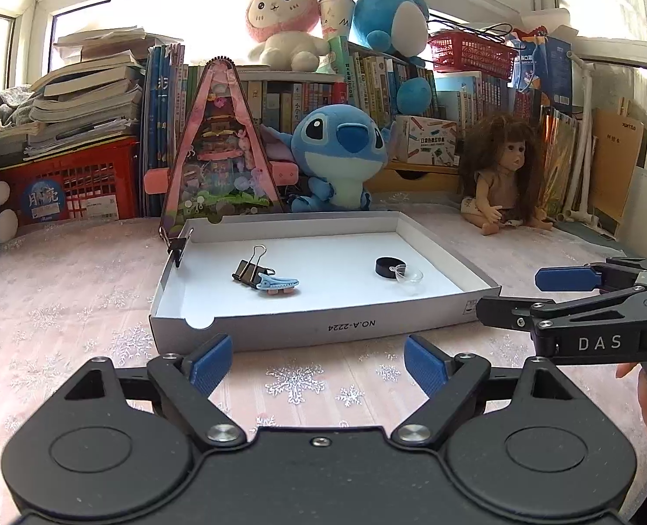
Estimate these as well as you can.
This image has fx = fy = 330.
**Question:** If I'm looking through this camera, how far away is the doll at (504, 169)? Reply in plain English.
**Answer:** The doll at (504, 169) lies at roughly 54.4 cm from the camera.

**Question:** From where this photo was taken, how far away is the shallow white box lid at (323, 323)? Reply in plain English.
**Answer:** From the viewpoint of this photo, the shallow white box lid at (323, 323) is 23.4 cm away.

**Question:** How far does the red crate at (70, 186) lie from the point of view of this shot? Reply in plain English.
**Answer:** In camera coordinates, the red crate at (70, 186) has a depth of 41.1 cm.

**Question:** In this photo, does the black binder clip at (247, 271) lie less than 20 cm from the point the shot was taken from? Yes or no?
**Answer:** no

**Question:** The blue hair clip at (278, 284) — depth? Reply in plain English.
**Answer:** Along the camera's viewing axis, the blue hair clip at (278, 284) is 30.2 cm out.

